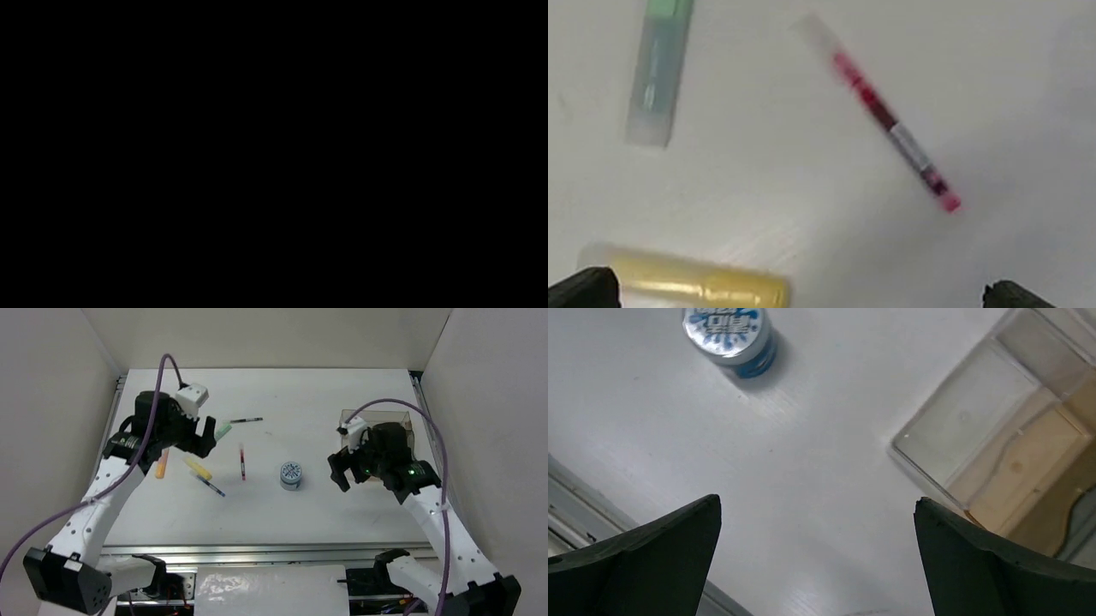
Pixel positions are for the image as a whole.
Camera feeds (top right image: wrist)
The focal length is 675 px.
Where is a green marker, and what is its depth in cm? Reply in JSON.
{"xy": [663, 45], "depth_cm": 38.2}
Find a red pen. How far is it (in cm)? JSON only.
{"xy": [880, 112], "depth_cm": 38.8}
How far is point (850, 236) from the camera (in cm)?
38.5
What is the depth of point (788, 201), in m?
0.386
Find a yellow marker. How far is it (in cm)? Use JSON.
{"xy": [687, 279], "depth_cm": 37.2}
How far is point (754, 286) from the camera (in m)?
0.369
